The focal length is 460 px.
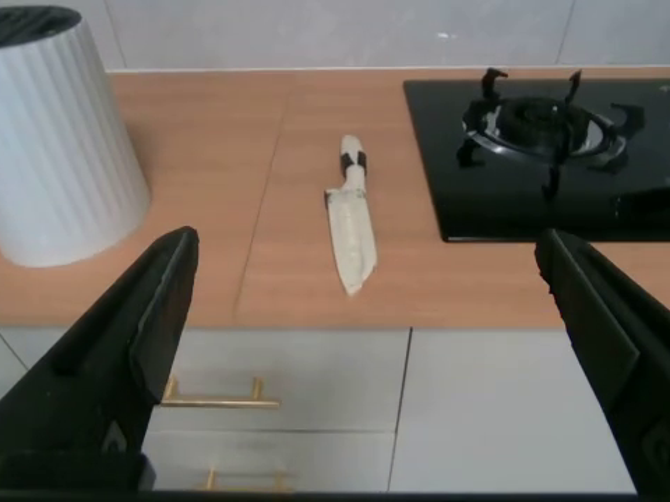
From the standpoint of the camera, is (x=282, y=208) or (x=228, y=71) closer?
(x=282, y=208)

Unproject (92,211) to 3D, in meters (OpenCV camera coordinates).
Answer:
(-0.225, -0.037, 0.424)

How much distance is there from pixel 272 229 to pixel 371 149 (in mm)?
191

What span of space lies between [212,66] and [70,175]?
513mm

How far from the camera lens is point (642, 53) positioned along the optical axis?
2.667 feet

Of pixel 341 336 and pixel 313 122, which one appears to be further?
pixel 313 122

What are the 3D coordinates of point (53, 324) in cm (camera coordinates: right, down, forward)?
(-24.5, 6.4, 39.7)

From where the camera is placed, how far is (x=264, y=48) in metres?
0.809

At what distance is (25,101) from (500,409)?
0.572 m

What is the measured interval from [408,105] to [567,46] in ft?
1.196

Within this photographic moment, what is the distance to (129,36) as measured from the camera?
0.800 meters

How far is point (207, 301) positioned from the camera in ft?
1.300

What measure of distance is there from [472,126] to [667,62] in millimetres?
502

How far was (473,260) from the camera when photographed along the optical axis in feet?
1.416

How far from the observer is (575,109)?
0.626m

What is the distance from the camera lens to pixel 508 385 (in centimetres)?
50.7

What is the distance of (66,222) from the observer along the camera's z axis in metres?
0.412

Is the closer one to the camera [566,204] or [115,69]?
[566,204]

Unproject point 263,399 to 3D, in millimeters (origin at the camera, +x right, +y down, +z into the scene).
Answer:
(-81, 167, 514)

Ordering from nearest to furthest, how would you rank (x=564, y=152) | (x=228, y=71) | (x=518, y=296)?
(x=518, y=296) → (x=564, y=152) → (x=228, y=71)

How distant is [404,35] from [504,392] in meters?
0.609

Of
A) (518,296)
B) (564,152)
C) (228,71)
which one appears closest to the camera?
(518,296)

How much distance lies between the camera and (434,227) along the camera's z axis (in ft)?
1.530
